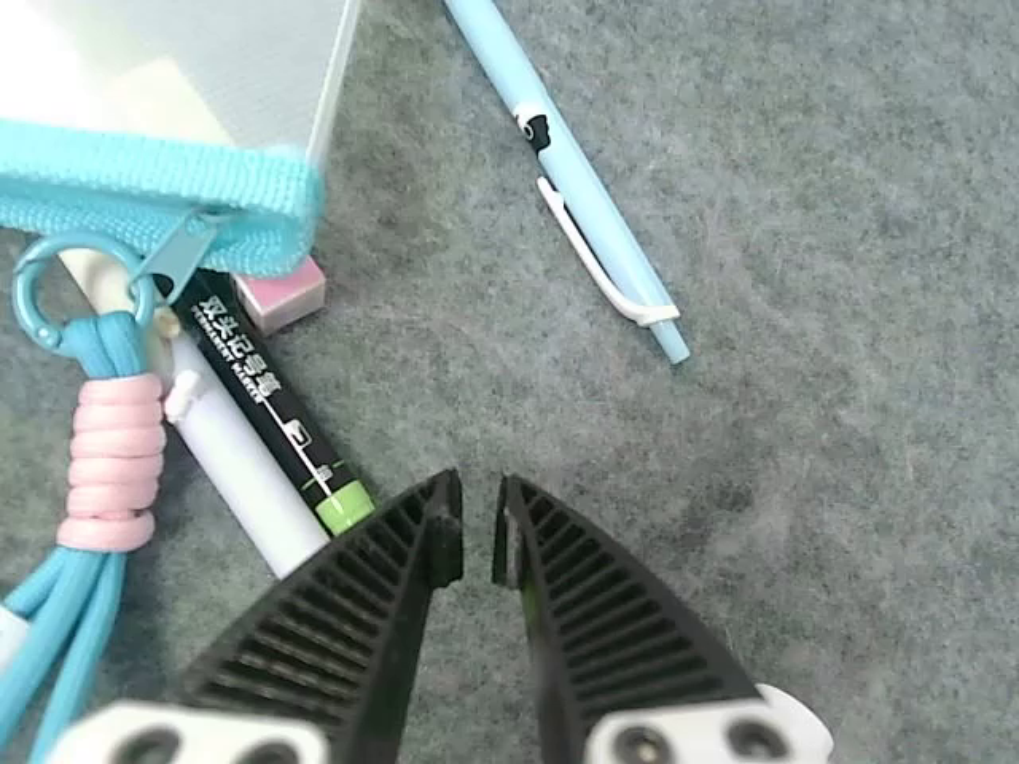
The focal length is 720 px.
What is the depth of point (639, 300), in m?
0.188
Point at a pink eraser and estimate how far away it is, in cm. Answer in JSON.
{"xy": [274, 303], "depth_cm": 15.3}
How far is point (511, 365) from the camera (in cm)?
17.7
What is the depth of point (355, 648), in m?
0.090
